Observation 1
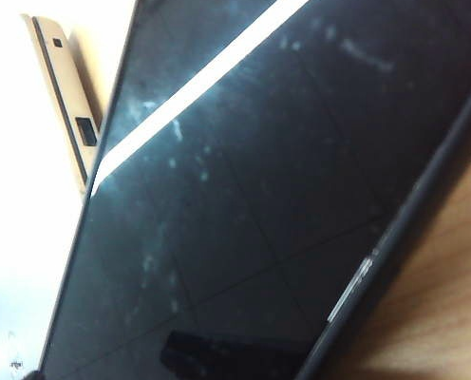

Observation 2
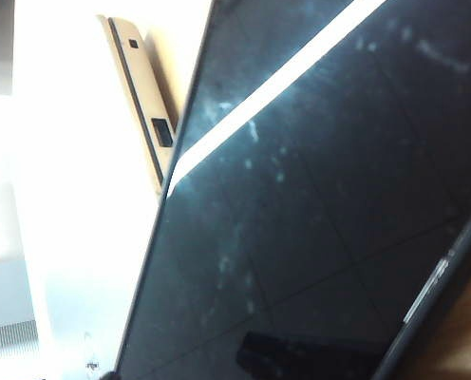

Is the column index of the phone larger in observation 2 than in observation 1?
yes
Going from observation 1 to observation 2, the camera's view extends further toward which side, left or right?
left
